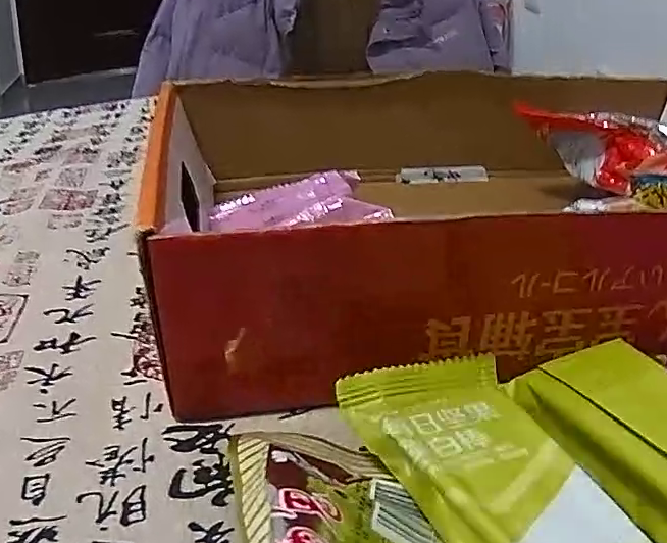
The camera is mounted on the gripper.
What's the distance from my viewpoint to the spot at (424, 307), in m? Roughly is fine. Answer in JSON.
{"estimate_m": 0.25}
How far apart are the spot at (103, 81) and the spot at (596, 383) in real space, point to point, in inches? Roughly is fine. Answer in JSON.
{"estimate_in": 180}
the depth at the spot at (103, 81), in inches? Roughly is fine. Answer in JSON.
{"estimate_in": 172}
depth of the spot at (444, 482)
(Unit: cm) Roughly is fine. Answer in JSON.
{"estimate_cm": 19}
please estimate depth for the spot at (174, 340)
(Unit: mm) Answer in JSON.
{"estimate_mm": 242}
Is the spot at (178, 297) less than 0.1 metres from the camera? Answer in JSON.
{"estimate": false}
